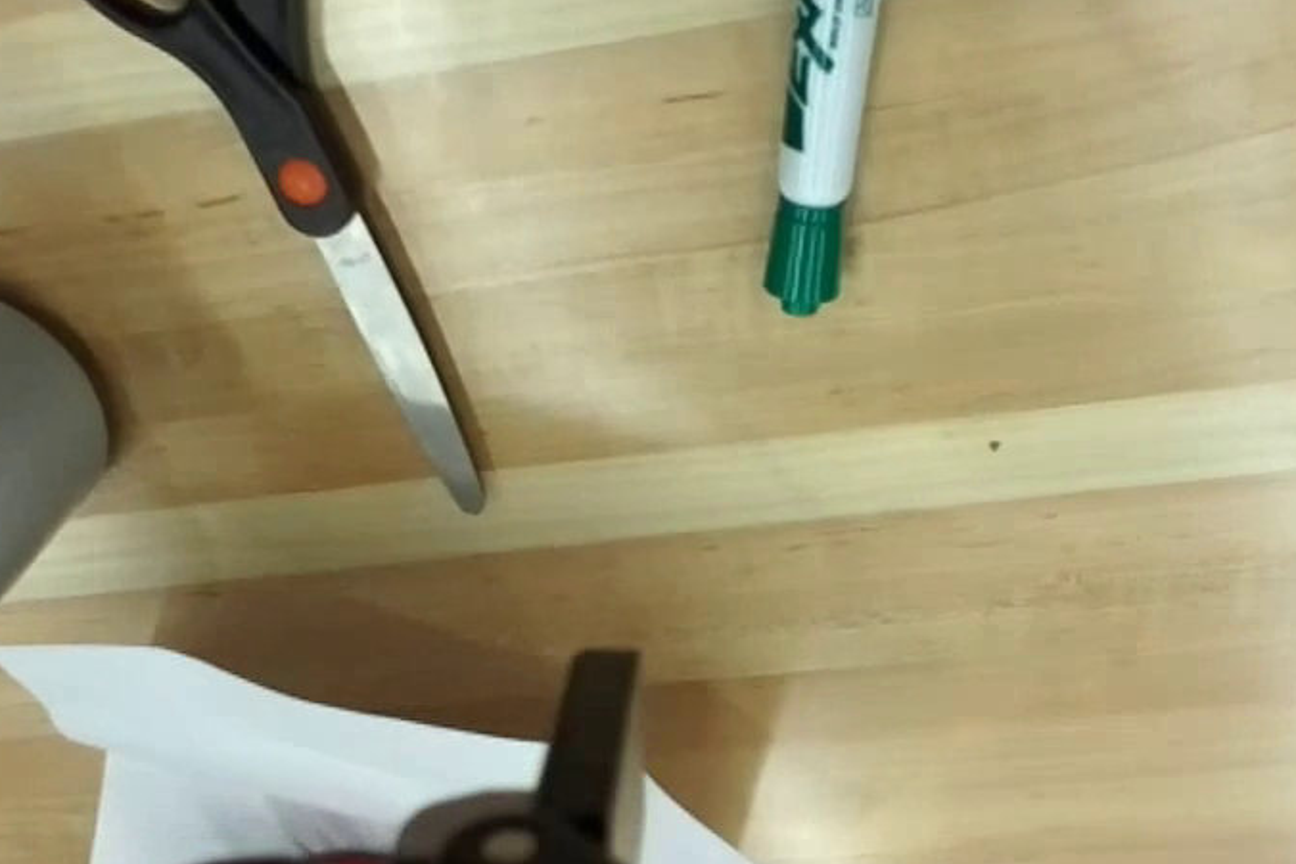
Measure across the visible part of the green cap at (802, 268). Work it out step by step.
True size ≈ 2.6 cm
Endpoints: (798, 315), (809, 206)
Size in pixels = √((809 - 798)² + (315 - 206)²) = 110 px
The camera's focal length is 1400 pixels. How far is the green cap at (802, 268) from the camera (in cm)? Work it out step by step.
Depth = focal length × true size / size in pixels = 1400 × 2.6 / 110 = 33.1 cm
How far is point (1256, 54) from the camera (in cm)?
30.2
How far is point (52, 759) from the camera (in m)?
0.460
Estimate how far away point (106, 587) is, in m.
0.414
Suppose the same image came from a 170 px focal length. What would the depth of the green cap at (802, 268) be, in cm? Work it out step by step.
Depth = focal length × true size / size in pixels = 170 × 2.6 / 110 = 4.0 cm
